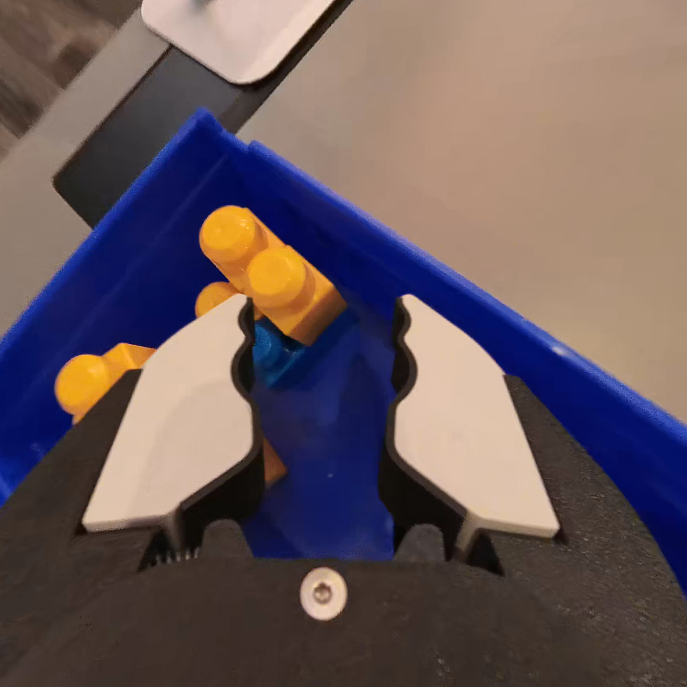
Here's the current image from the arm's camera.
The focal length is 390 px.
Q1. I want to know how far the yellow two-stud block at column 271, row 275 is from the camera. Tell me briefly.
A1. The yellow two-stud block at column 271, row 275 appears at a camera distance of 157 mm.

Q2. I want to know how far the blue bin at column 490, row 306 is from the camera. Tell me briefly.
A2. The blue bin at column 490, row 306 appears at a camera distance of 134 mm.

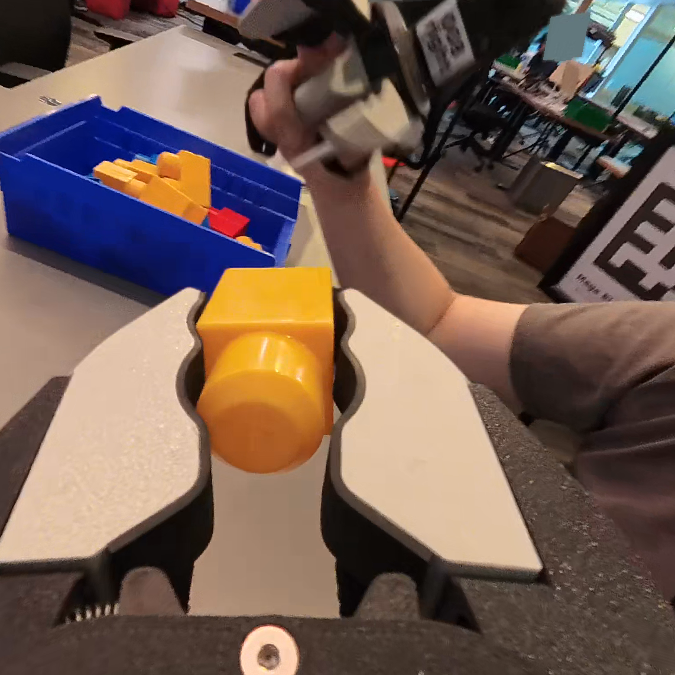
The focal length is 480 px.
Q3. I want to know how far the blue bin at column 100, row 230 is from the camera. Tell me briefly.
A3. The blue bin at column 100, row 230 appears at a camera distance of 434 mm.

Q4. I want to know how far the point at column 533, row 249 is from the camera. Tell me briefly.
A4. The point at column 533, row 249 appears at a camera distance of 3291 mm.

